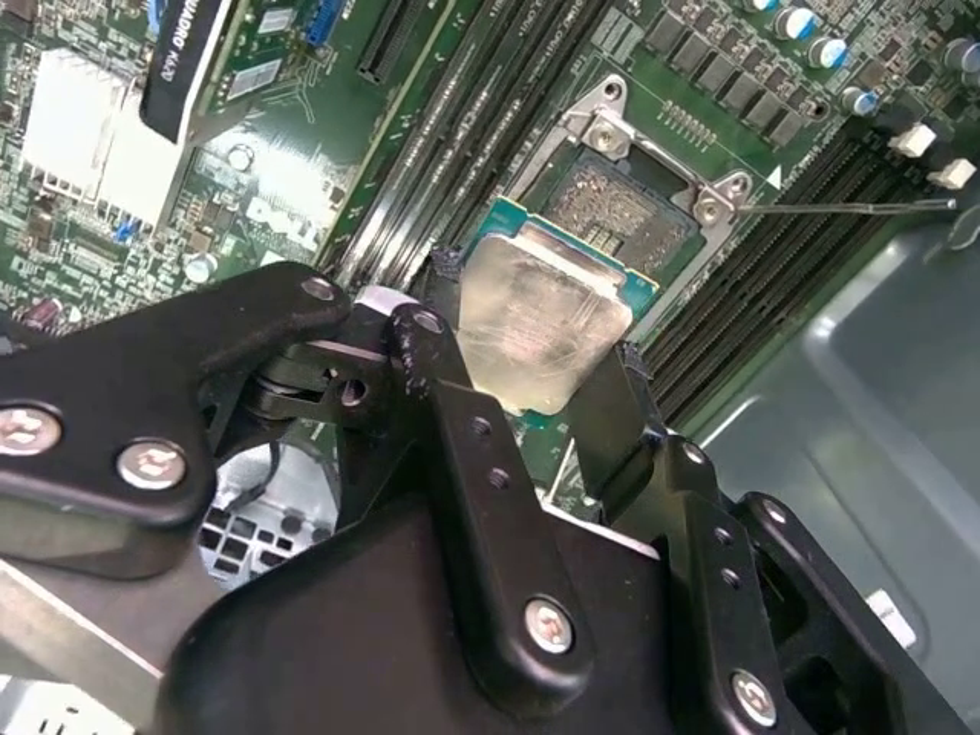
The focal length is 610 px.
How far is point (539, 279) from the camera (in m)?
0.140
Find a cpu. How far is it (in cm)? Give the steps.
Position in the image: (545, 325)
Endpoints: (459, 274), (603, 357)
Span in pixels = sqrt((603 - 459)^2 + (357 - 274)^2) = 166 px
Real span ≈ 4.1 cm
Depth = focal length * real span / span in pixels = 610 * 4.1 / 166 = 15.1 cm
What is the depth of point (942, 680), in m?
0.148
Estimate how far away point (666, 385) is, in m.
0.252
